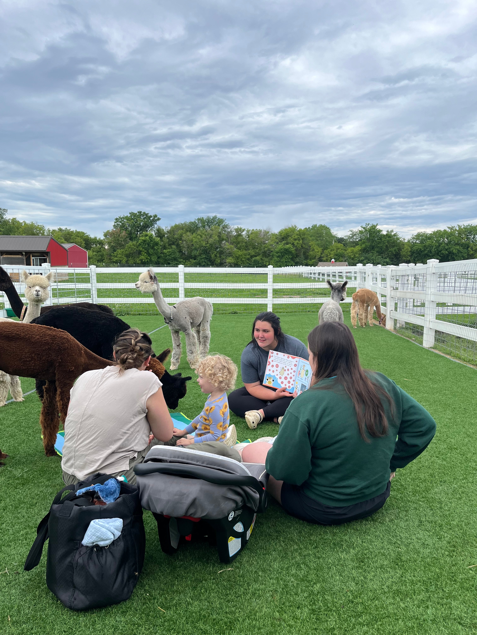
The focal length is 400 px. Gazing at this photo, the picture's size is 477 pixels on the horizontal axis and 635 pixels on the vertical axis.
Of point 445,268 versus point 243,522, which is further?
point 445,268

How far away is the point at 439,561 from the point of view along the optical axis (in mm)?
2164

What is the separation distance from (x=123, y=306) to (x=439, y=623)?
1536cm

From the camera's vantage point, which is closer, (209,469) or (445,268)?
(209,469)

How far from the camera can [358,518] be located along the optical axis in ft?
8.00

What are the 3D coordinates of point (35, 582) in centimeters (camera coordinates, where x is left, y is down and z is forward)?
(106, 138, 208)

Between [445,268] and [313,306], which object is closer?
[445,268]

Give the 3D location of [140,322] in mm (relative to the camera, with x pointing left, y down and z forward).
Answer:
(3030, 168, 12344)

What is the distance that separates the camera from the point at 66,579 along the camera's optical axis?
6.09ft

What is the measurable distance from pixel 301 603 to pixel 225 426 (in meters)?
1.46

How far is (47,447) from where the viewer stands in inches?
142

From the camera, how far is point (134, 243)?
223ft

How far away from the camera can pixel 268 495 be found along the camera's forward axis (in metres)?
2.76

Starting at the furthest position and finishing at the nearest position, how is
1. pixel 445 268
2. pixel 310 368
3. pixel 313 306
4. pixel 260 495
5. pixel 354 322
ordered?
pixel 313 306
pixel 354 322
pixel 445 268
pixel 310 368
pixel 260 495

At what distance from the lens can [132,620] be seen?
1.81 m

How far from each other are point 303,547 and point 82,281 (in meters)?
39.5

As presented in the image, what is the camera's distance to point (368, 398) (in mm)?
2061

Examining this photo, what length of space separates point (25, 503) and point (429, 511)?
2.78 m

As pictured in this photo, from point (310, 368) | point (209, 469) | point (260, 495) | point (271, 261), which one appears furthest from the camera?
point (271, 261)

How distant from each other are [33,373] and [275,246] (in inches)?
2924

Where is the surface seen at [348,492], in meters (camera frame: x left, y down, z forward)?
(-0.62, 0.99, 2.27)

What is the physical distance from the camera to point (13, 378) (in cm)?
511

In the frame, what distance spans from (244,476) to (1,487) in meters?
2.20
